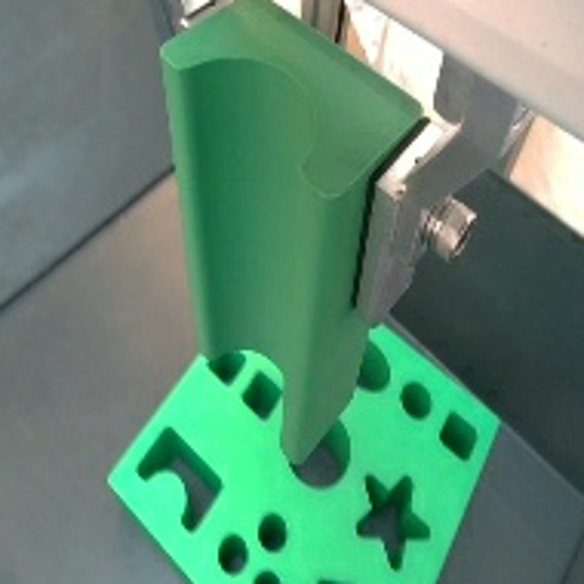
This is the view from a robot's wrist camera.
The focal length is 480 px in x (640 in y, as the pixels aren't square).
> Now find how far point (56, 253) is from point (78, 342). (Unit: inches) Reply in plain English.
From point (78, 342) to point (56, 253) it is 3.5 inches.
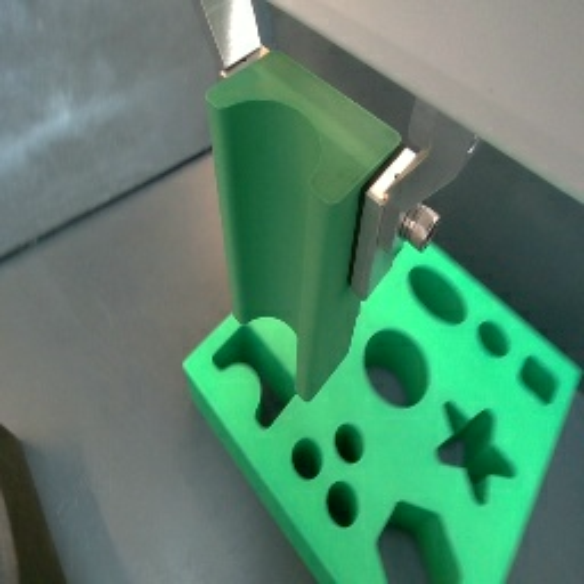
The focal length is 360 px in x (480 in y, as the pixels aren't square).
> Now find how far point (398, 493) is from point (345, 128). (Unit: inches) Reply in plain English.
From point (345, 128) to point (398, 493) it is 7.8 inches.
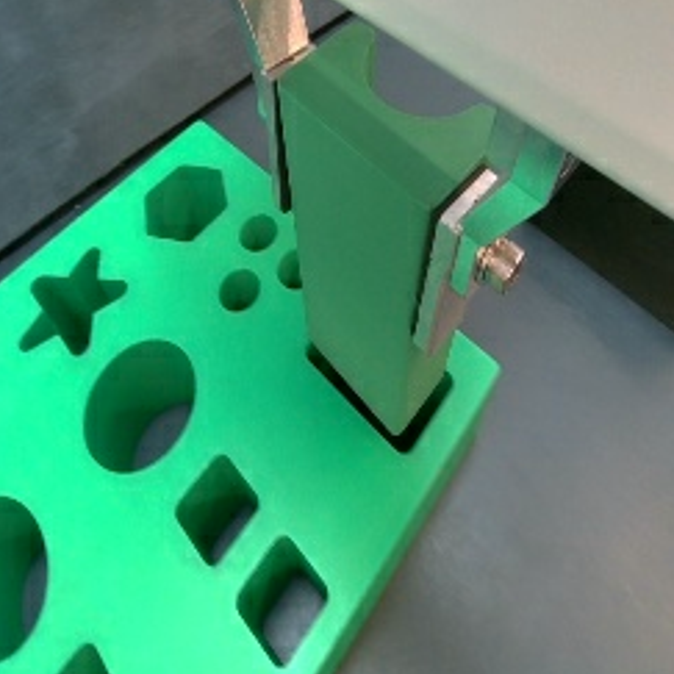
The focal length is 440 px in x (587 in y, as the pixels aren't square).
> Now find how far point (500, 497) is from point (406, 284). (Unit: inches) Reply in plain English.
From point (406, 284) to point (500, 497) it is 5.4 inches.
